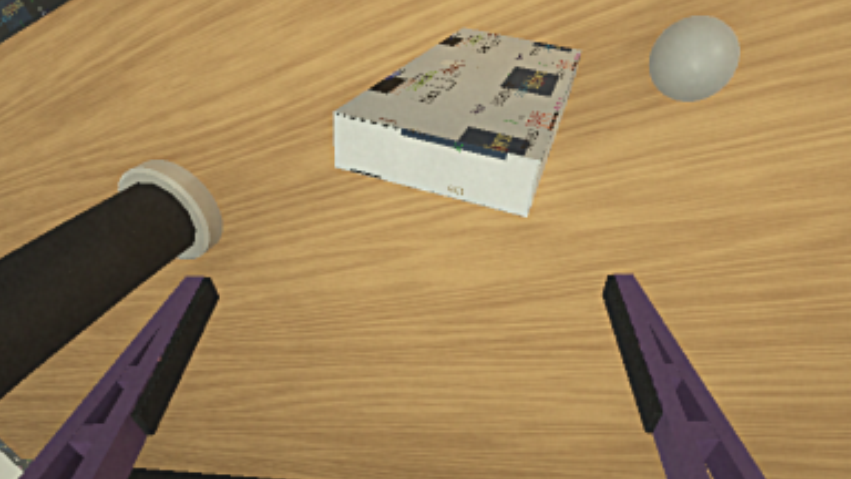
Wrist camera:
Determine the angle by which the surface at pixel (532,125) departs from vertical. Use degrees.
0°.
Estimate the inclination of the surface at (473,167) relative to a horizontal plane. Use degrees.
0°.
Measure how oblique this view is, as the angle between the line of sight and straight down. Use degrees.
39°.
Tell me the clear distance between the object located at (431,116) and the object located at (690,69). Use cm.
3.4 centimetres.
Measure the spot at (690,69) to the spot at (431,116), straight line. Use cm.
13.5 centimetres.
